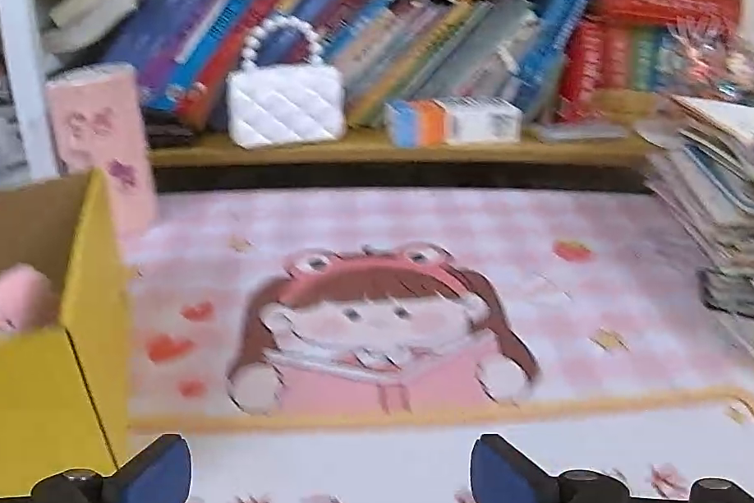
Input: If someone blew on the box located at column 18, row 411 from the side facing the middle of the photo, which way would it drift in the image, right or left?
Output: left
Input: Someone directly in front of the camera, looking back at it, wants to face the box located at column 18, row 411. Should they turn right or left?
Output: right
